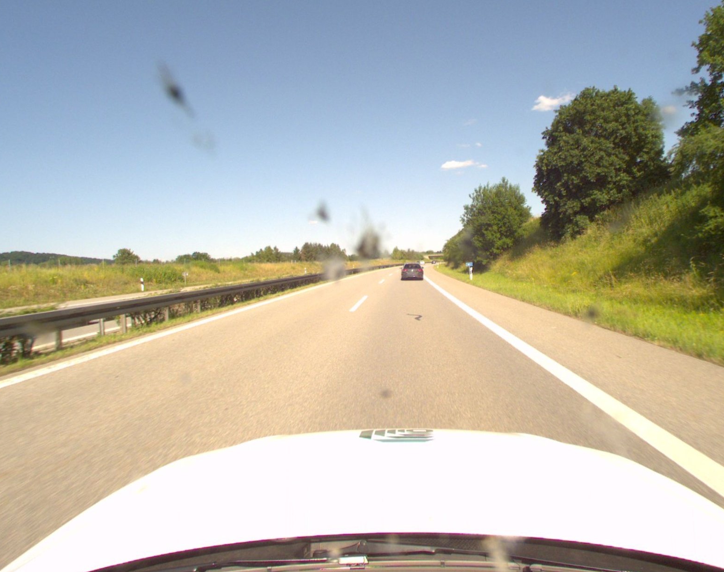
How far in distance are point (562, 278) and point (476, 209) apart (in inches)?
1079

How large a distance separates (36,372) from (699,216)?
57.3 feet

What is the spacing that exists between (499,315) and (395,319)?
2828 mm

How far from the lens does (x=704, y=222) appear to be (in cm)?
1358

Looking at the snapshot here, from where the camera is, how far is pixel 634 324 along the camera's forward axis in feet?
29.9

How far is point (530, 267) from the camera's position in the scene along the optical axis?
1168 inches

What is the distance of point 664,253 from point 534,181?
54.0 feet

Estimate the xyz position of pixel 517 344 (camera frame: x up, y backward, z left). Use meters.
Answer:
(-1.02, -7.96, -2.80)

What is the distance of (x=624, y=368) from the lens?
19.5 feet

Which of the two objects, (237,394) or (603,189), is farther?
(603,189)

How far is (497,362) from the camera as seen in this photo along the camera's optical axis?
659 cm

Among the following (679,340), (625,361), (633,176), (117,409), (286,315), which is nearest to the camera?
(117,409)

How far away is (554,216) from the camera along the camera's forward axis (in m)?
31.9

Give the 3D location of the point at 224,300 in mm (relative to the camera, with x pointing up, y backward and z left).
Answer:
(-472, -16988, 4996)

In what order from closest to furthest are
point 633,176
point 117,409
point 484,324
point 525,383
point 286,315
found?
point 117,409, point 525,383, point 484,324, point 286,315, point 633,176

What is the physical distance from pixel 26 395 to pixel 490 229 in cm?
4280

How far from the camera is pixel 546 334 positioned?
8914 millimetres

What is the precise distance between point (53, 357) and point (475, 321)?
8.47m

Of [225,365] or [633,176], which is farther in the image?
[633,176]

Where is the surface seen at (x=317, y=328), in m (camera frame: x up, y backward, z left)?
(-0.93, -10.38, 0.97)

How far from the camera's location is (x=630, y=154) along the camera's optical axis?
96.1 ft

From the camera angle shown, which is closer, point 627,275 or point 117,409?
point 117,409

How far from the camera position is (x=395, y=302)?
653 inches
